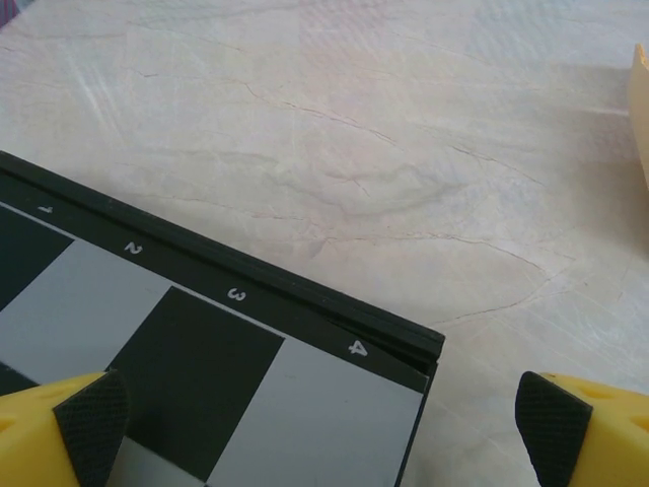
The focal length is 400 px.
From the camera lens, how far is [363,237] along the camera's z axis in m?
0.184

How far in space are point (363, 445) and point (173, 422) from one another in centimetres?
4.7

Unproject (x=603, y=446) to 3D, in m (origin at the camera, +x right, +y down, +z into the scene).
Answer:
(0.048, 0.034, 0.066)

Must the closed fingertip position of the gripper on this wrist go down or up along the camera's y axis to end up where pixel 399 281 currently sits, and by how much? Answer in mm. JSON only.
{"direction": "up", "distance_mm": 19}

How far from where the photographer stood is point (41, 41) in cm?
28.9

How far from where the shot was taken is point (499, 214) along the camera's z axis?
0.193 metres

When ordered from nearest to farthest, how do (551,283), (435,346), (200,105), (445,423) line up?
1. (435,346)
2. (445,423)
3. (551,283)
4. (200,105)

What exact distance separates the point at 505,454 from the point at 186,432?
4.07 inches

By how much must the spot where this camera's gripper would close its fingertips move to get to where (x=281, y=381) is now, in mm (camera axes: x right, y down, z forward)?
(-11, 1, 12)

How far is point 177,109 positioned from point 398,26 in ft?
0.595

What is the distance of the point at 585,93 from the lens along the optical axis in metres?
0.254

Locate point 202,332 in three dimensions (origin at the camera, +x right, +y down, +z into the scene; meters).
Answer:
(-0.033, 0.025, 0.113)

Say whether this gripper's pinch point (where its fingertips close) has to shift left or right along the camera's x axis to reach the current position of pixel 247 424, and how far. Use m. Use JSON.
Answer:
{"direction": "left", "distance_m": 0.018}

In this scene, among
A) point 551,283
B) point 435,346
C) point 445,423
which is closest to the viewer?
point 435,346

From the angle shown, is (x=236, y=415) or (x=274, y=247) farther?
(x=274, y=247)

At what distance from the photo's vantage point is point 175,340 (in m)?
0.111

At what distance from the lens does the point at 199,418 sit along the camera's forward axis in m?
0.099

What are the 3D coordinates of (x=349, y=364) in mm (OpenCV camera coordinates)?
(8, 32, 107)

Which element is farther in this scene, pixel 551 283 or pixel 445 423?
pixel 551 283

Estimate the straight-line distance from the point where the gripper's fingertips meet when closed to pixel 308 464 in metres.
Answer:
0.017

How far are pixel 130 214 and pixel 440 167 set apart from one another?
0.153 meters

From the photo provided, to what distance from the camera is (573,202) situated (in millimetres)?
198

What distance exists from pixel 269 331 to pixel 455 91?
0.698 ft

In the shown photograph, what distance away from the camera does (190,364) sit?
107 mm

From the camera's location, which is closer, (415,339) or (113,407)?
(113,407)

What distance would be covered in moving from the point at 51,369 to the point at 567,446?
0.124 m

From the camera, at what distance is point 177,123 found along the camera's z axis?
0.765 ft
